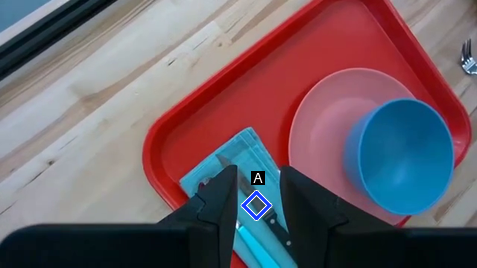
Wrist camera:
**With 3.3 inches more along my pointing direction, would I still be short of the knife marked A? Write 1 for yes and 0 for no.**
1

